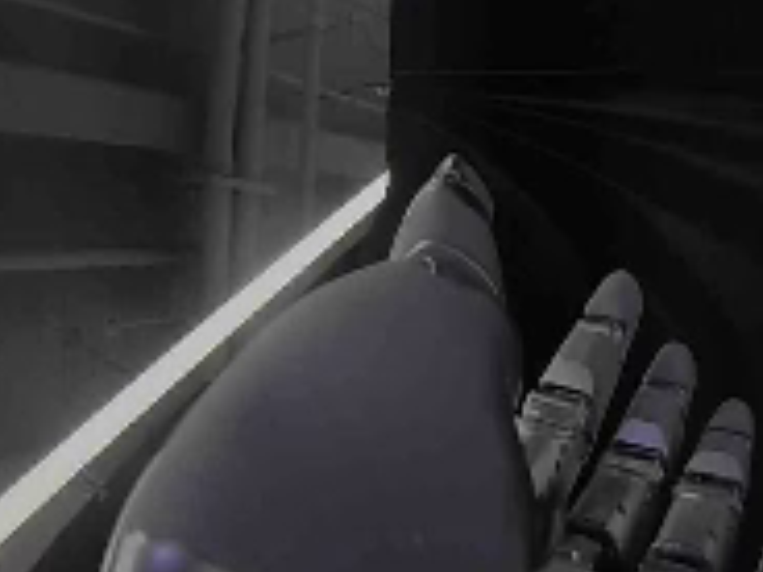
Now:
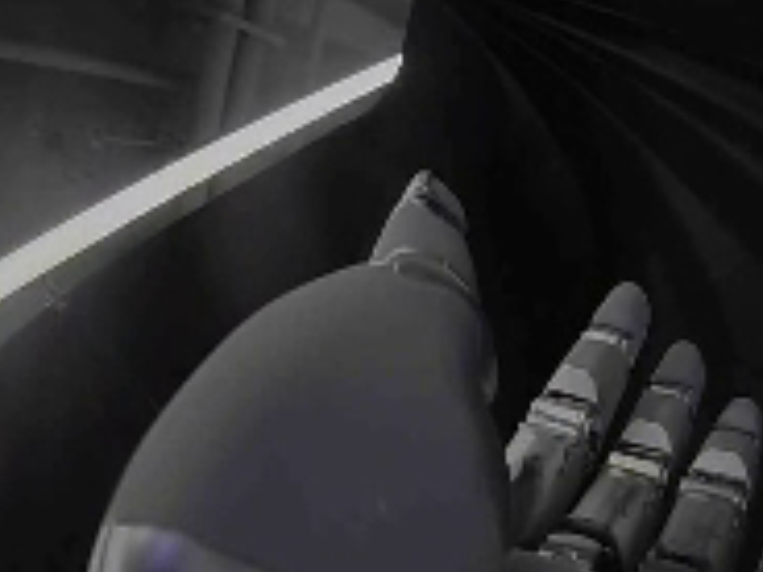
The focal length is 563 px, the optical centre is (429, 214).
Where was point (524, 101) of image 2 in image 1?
[508, 183]
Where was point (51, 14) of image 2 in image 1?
[51, 218]
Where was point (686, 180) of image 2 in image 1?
[672, 208]
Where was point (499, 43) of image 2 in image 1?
[475, 135]
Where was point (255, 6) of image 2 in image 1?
[242, 162]
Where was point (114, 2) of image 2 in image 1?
[109, 193]
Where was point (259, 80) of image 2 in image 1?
[258, 231]
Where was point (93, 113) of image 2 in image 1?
[106, 304]
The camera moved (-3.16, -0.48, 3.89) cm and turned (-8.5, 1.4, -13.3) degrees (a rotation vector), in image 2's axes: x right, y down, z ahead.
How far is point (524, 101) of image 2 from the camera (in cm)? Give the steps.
Same point in image 1: (508, 183)
Lens distortion: too large to triangulate
Estimated depth ≈ 121.8 cm
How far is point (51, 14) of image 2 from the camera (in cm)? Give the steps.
Same point in image 1: (51, 218)
Lens distortion: too large to triangulate
Estimated depth ≈ 189.4 cm
